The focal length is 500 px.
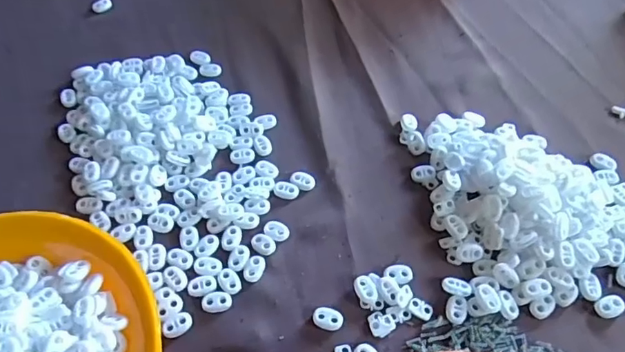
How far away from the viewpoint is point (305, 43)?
560 mm

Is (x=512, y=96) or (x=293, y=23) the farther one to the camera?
(x=293, y=23)

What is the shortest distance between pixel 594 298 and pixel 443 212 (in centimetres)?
13.1

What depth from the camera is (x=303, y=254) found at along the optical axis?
0.41m

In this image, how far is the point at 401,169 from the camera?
0.46 m

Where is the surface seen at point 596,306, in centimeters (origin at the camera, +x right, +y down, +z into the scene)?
(21.9, 10.1, 38.9)

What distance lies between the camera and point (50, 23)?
58.6 centimetres

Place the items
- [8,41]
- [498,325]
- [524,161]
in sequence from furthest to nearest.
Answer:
[8,41], [524,161], [498,325]

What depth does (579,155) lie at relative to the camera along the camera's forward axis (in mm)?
479

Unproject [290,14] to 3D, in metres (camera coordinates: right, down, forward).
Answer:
(-0.026, -0.189, 0.590)

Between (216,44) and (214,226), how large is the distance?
23.2cm

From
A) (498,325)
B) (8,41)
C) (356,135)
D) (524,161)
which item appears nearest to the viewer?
(498,325)

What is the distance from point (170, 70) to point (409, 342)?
0.36m

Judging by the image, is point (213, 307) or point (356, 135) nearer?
point (213, 307)

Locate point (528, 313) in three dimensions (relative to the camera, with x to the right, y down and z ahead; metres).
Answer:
(0.165, 0.105, 0.387)

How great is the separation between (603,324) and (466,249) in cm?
11.4

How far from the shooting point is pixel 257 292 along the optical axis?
397 mm

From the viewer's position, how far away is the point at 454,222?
1.378 ft

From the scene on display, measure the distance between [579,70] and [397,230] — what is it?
295 millimetres

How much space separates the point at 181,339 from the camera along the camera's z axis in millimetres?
377

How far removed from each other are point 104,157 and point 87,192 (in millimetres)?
37

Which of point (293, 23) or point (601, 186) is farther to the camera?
point (293, 23)

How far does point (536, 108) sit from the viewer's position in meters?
0.51
